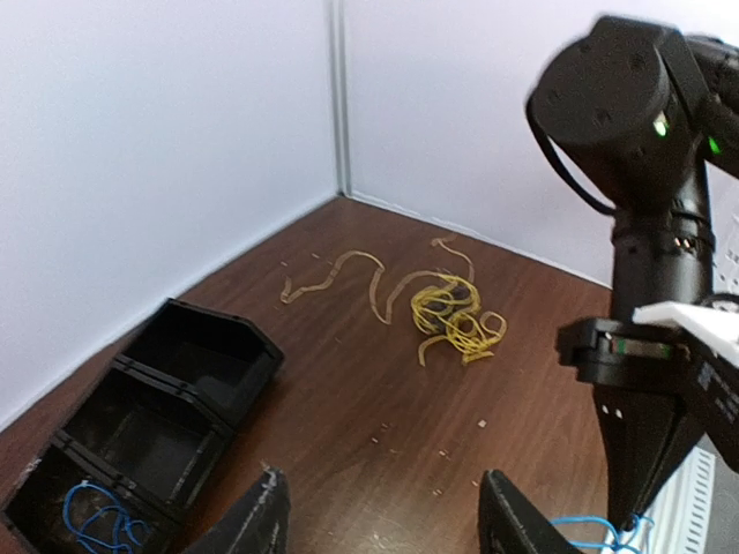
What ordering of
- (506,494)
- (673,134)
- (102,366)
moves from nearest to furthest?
1. (506,494)
2. (673,134)
3. (102,366)

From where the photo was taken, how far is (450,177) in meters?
0.751

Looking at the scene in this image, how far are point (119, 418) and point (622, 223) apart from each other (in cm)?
54.5

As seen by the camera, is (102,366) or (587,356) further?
(102,366)

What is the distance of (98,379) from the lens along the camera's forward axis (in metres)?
0.369

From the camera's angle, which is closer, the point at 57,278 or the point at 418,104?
the point at 57,278

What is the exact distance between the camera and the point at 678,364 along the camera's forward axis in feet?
0.421

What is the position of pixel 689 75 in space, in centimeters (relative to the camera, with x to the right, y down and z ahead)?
(12.7, -8.7, 10.7)

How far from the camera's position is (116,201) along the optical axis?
48.7cm

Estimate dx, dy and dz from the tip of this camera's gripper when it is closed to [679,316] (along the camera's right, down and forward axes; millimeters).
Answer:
(104, -43, 15)

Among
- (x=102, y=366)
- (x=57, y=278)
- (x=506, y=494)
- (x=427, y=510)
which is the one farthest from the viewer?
(x=102, y=366)

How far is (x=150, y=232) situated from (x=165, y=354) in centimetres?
21.6

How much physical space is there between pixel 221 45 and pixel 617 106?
640 mm

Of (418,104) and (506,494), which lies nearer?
(506,494)

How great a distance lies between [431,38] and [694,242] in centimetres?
64.5

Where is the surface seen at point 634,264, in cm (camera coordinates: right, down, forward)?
(12.1, -1.1, 15.8)

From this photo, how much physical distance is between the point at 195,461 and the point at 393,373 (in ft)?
0.848

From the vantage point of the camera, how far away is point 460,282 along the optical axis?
55.4 cm

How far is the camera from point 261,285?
0.627 m

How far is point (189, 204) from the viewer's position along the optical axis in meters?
0.606

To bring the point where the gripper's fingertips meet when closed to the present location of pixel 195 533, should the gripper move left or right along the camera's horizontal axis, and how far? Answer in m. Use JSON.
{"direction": "left", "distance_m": 0.188}

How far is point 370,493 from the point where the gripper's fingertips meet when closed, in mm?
308

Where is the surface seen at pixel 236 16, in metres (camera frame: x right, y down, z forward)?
(-0.242, -0.459, 0.517)

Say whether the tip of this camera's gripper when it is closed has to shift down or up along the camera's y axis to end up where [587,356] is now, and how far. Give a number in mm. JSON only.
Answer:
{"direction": "up", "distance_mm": 25}

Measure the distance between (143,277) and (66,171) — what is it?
0.745ft

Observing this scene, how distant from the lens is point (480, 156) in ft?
2.250

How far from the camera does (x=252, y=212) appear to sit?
734 mm
